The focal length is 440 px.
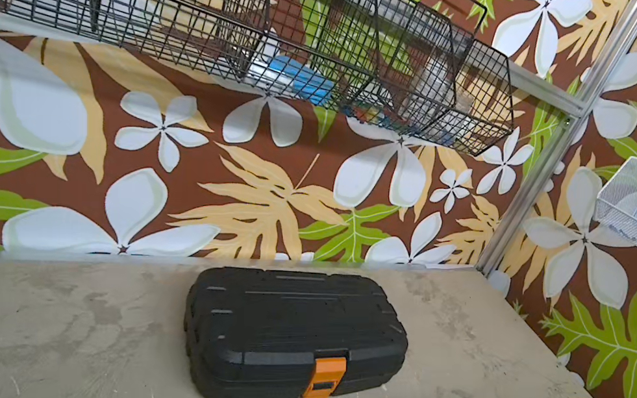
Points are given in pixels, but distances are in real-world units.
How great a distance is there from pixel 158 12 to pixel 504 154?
596 millimetres

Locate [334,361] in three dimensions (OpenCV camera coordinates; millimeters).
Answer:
(20, 157, 452)

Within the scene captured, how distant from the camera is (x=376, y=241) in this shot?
0.766 m

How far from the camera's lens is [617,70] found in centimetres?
72.6

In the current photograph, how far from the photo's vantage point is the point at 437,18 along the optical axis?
1.772 ft

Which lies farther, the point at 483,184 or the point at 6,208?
the point at 483,184

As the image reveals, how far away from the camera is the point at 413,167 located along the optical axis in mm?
709

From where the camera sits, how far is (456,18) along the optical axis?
0.584 m

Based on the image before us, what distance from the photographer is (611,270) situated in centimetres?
69.4

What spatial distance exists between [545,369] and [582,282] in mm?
191

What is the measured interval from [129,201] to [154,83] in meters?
0.142

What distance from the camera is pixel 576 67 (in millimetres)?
724

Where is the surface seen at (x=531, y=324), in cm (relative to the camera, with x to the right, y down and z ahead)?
(43.8, 24.2, 82.3)

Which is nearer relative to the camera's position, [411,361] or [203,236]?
[411,361]

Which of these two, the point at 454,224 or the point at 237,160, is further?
the point at 454,224

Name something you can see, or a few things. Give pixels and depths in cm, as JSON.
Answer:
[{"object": "orange latch", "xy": [325, 378], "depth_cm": 45.3}]

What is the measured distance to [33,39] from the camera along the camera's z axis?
0.470 m

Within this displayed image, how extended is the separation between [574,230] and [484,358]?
12.96 inches
